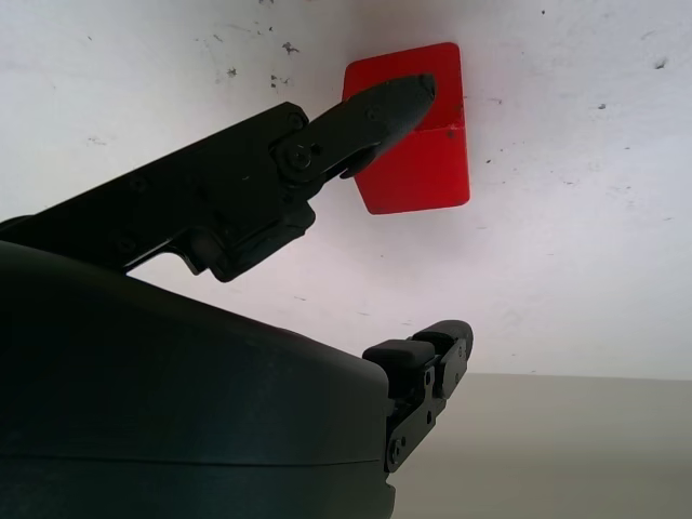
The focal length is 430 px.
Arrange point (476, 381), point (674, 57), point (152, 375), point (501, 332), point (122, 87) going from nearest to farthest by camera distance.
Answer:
point (152, 375) < point (674, 57) < point (122, 87) < point (501, 332) < point (476, 381)

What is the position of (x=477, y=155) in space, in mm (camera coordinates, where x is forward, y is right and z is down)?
(223, 64, -56)

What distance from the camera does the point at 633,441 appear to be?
63.2 cm

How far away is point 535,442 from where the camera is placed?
2.063ft

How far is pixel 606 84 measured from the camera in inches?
7.14

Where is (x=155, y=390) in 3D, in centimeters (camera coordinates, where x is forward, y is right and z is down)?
(5.4, -2.6, 1.7)

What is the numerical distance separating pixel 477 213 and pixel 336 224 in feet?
0.30

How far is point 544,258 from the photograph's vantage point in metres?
0.31

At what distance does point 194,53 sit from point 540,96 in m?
0.15

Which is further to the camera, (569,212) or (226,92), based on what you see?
(569,212)

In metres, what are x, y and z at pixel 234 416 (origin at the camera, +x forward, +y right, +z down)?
(0.062, -0.018, 0.023)

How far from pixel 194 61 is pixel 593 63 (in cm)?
16.8

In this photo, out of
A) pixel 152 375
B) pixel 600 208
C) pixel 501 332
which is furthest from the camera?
pixel 501 332

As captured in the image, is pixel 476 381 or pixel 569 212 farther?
pixel 476 381

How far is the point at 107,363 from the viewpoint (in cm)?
5.0

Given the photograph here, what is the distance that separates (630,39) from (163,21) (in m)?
0.18

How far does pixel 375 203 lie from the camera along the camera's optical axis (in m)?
0.20

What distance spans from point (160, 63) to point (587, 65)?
18.2cm

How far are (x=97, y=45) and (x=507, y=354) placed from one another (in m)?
0.48

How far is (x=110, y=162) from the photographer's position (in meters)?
0.24

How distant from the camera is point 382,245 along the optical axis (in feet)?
1.01

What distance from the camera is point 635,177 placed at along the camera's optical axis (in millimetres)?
230
